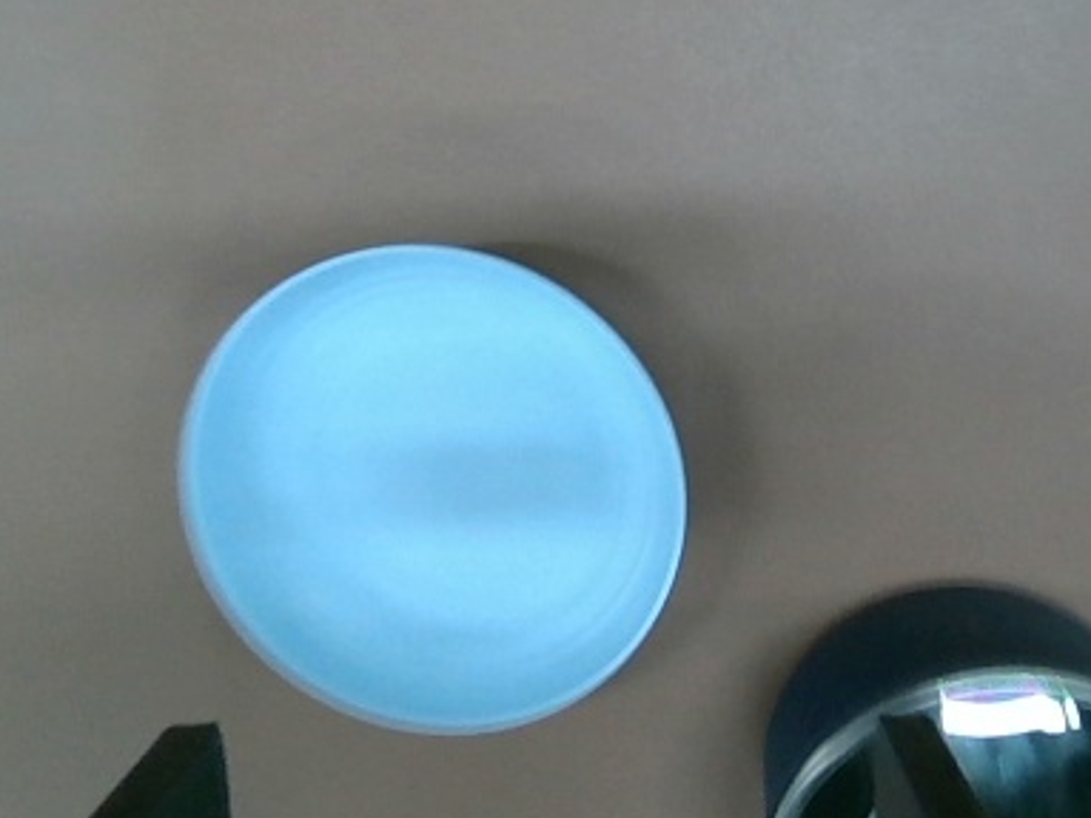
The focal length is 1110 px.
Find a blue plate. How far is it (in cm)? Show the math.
Pixel: (437, 488)
Edges: (180, 488), (685, 488)
Apparent size = 685 - 180 = 505 px
Actual size: about 19.6 cm
Distance from the camera = focal length * actual size / apparent size = 1110 * 19.6 / 505 = 43.1 cm
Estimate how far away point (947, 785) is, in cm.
12.6
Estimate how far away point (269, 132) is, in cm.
43.1
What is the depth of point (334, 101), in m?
0.426
